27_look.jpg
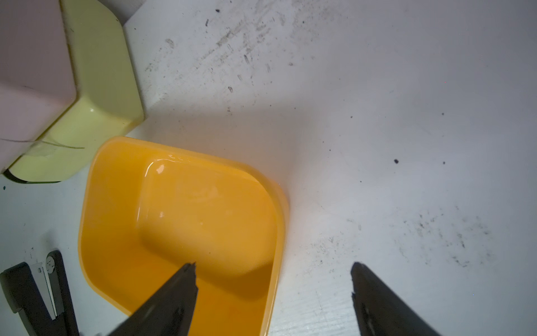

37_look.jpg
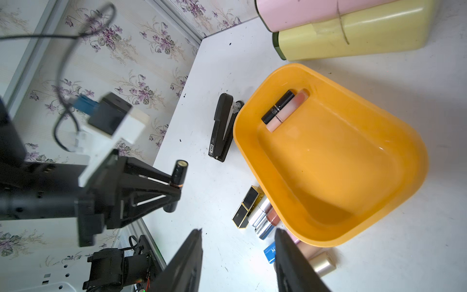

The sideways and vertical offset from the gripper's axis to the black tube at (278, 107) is 81 mm to the right and 7 mm up.
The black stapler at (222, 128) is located 307 mm from the end effector's fingertips.
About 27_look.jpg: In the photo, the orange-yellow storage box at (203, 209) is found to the left of the gripper.
